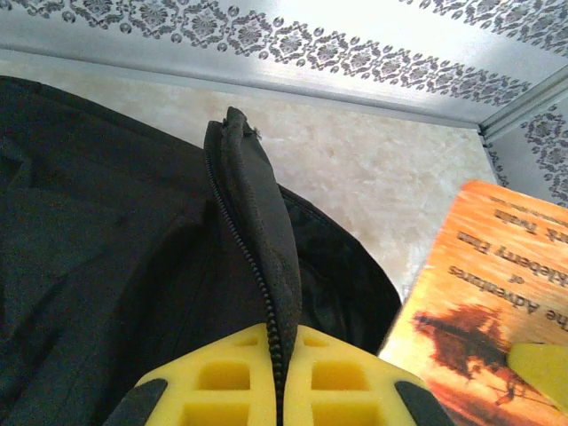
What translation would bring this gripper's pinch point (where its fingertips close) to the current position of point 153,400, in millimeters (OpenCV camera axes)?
(-22, -3, -36)

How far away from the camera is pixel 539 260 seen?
21.6 cm

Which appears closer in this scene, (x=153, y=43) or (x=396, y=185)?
(x=153, y=43)

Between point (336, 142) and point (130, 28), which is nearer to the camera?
point (130, 28)

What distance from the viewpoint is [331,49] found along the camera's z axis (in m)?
0.500

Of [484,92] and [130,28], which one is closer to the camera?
[130,28]

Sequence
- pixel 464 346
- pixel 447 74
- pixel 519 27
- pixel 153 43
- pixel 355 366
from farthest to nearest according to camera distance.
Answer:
pixel 447 74, pixel 519 27, pixel 153 43, pixel 464 346, pixel 355 366

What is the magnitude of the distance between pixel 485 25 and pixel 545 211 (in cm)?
40.8

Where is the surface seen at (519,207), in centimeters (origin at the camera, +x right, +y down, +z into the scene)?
(16.0, -0.6, 22.9)

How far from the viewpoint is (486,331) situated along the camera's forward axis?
0.209 m

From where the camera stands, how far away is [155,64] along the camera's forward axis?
0.472 metres

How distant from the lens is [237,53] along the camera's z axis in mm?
481

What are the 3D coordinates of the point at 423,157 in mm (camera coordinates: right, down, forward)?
(256, -103, 611)

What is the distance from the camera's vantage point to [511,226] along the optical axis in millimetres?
225

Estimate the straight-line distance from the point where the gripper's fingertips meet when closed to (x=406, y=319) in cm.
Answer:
14.9

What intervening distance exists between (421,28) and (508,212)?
374mm

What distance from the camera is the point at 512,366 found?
0.198m

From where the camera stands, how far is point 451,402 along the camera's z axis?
0.199m

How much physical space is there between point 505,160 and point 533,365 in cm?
68.3

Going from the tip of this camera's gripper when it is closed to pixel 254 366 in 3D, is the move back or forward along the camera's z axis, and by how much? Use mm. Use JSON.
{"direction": "back", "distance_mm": 23}

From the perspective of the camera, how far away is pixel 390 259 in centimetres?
49.9

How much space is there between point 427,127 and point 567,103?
0.849 ft

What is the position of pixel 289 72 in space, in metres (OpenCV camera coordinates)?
(0.018, -0.218, 0.529)

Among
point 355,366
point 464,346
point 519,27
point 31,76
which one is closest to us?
point 355,366

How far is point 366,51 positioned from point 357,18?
6.7 centimetres

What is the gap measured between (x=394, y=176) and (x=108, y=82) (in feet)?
1.422

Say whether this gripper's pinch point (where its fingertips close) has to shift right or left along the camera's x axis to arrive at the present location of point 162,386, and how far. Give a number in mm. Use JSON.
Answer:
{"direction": "left", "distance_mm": 21}
